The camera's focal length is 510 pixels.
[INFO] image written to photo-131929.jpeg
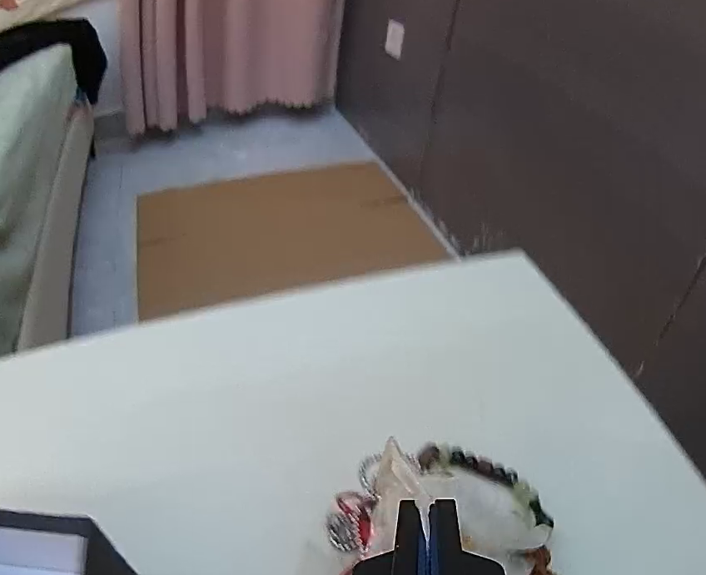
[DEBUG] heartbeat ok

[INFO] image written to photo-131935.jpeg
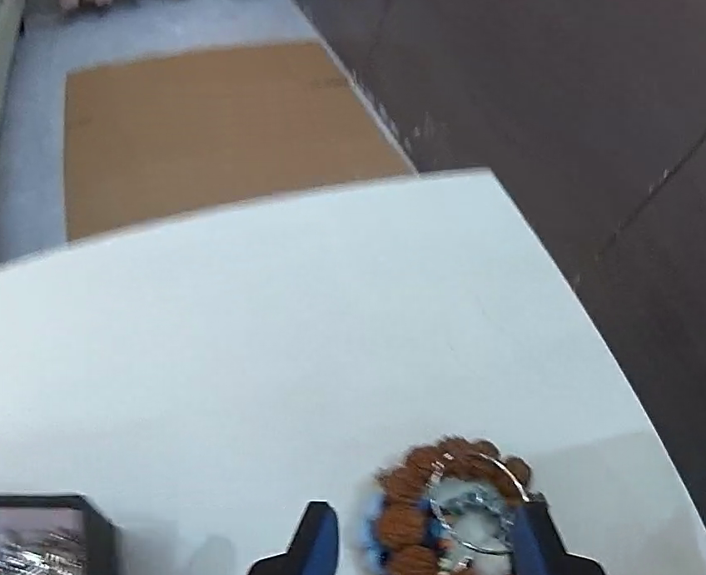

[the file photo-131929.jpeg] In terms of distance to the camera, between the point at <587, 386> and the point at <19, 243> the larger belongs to the point at <19, 243>.
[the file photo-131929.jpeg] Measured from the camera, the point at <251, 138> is 1.58 m away.
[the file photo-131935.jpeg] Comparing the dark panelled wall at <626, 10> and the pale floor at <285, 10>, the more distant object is the pale floor.
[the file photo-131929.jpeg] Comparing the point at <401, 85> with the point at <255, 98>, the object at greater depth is the point at <255, 98>.
